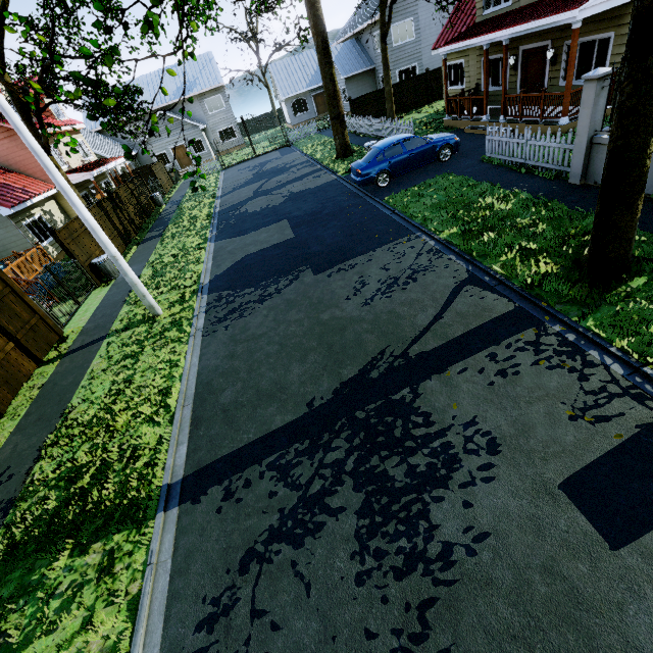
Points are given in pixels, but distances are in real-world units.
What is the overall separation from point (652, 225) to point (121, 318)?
542 inches

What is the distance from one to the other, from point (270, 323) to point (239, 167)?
86.9 ft

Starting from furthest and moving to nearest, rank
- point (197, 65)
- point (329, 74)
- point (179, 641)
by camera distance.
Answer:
point (197, 65), point (329, 74), point (179, 641)

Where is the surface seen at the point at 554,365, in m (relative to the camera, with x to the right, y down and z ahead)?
(3.42, 0.59, 4.90)

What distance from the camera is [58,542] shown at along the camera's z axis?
4809 mm

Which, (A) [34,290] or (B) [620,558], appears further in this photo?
(A) [34,290]

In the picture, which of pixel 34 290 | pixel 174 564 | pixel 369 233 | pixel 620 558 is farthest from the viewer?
pixel 34 290

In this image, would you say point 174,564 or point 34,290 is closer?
point 174,564

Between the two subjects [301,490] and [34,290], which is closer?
[301,490]

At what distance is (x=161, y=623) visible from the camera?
3771 mm

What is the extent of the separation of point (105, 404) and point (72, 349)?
3.92 meters

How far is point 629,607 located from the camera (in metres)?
2.85

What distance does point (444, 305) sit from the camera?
6680 mm

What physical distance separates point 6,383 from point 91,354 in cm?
187

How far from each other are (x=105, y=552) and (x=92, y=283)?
38.4ft

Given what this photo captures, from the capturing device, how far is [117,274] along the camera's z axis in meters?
14.0

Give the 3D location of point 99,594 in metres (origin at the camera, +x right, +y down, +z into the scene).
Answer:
(-2.90, 3.43, 4.18)

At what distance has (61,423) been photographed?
7.05 m

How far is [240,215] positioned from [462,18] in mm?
16801

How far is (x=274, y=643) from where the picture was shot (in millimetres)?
3336

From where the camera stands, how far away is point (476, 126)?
50.7ft

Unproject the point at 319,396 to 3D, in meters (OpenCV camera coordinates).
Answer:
(-0.12, 1.23, 5.73)

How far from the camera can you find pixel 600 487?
141 inches
